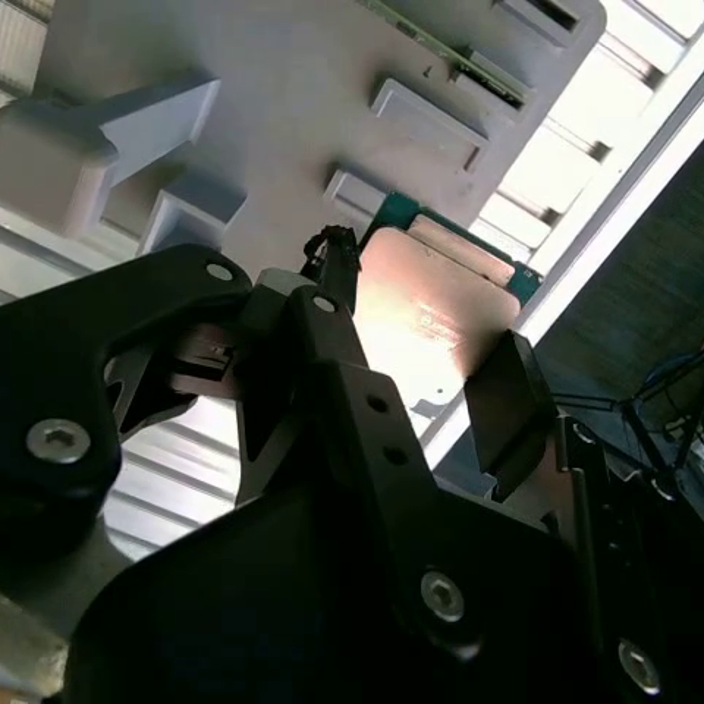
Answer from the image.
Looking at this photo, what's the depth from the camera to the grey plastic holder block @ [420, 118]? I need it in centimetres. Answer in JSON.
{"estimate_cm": 26.8}
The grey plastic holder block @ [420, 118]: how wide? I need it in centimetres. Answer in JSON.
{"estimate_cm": 1.8}
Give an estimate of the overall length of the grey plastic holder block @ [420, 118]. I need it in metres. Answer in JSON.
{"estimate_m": 0.056}
